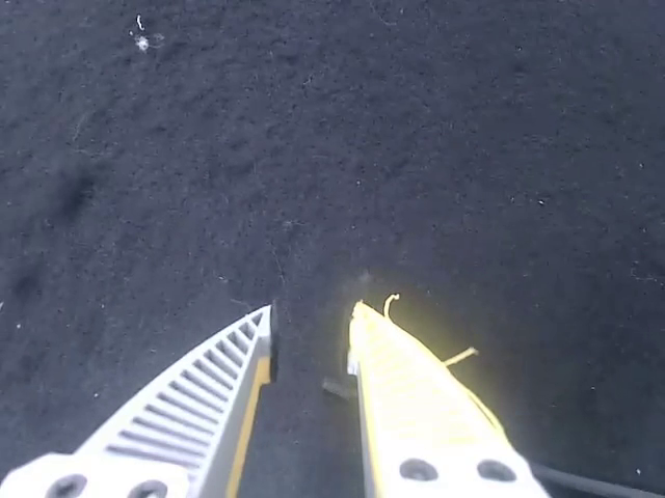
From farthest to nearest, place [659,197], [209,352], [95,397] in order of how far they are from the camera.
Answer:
[659,197]
[95,397]
[209,352]

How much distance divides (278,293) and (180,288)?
0.035 m

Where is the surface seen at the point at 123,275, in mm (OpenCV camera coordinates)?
(-71, 12, 170)

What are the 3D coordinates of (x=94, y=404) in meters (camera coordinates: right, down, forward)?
(-0.074, 0.053, 0.155)

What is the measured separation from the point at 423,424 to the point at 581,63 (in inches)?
7.86

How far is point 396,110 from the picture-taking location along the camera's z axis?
7.86 inches

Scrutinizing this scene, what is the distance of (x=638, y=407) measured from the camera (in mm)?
162

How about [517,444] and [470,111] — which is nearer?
[517,444]

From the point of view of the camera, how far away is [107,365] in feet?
0.524

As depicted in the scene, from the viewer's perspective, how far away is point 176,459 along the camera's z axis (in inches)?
2.90

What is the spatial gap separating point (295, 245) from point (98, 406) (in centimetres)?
8.5

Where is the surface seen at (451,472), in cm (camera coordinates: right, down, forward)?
(1.9, 3.4, 7.1)

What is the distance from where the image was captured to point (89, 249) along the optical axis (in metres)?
0.173

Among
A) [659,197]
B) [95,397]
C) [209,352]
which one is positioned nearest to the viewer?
[209,352]

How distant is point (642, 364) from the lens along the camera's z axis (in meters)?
0.167

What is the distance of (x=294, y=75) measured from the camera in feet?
0.666

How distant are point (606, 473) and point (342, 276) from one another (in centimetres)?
10.8

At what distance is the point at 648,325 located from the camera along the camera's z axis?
17.2 cm

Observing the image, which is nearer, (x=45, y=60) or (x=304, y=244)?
(x=304, y=244)

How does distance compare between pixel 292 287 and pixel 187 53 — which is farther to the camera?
pixel 187 53

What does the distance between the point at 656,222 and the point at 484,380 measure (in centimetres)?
9.7

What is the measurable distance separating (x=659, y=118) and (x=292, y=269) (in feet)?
0.564

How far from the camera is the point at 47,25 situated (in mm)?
206
